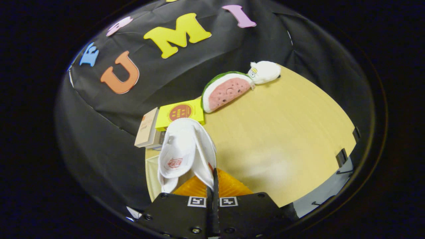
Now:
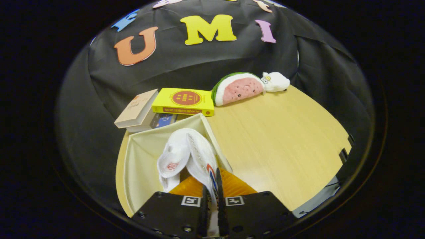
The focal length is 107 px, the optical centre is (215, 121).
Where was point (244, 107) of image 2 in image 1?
[232, 110]
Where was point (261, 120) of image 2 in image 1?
[246, 124]
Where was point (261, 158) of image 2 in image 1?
[240, 163]
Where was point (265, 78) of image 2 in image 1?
[251, 70]
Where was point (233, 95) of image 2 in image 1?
[218, 102]
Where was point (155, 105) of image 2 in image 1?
[157, 127]
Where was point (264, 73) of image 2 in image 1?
[252, 64]
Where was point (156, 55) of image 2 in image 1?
[143, 76]
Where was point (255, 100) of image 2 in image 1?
[243, 99]
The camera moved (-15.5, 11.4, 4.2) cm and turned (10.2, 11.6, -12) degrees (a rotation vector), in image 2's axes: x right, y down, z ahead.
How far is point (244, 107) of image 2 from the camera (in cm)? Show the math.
Same point in image 1: (232, 110)
Lens distortion: small
Without the rotation = (232, 110) rotated by (-10.2, -11.6, 12) degrees = (210, 131)
Parallax in x = 210 − 244 = -34 px
Pixels from centre = 210 − 215 = -5 px
Depth = (focal length × move right − pixels from centre × move ahead) / parallax = (107 × (-15.5) − (-5) × 4.2) / (-34) = (-1658.5 − (-21)) / (-34) = -1637.5 / (-34) = 48.2 cm
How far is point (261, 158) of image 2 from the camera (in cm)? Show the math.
Same point in image 1: (240, 163)
Lens distortion: too large to triangulate
Depth by eye ≈ 27.6 cm
